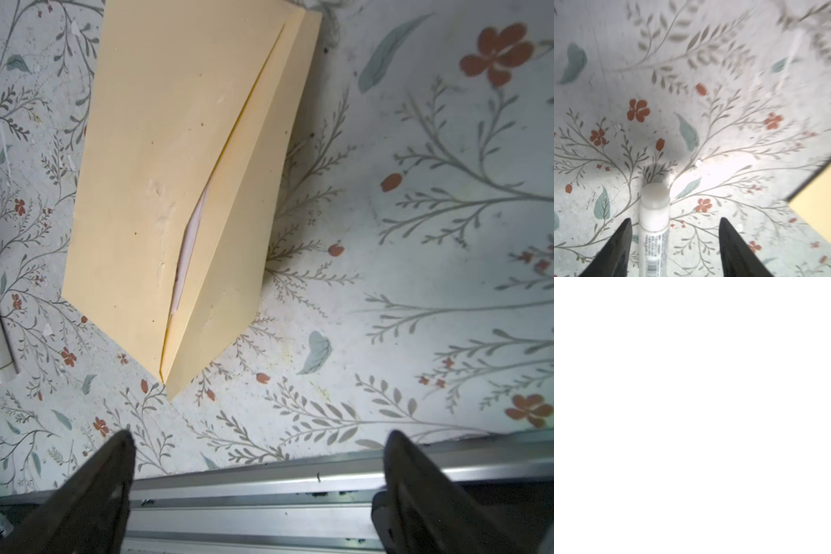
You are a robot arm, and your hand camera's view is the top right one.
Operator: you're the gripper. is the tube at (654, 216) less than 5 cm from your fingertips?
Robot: yes
